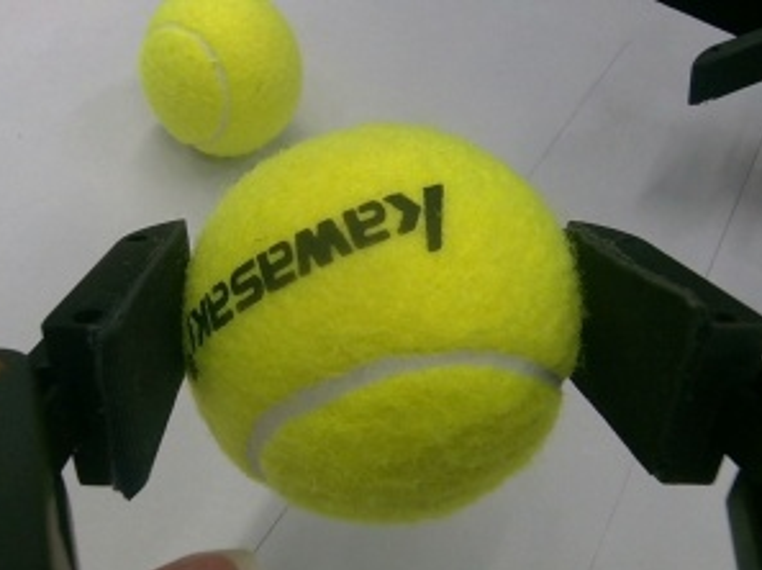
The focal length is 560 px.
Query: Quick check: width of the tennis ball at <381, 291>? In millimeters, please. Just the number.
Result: 67
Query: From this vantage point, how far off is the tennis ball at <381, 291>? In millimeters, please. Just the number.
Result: 79
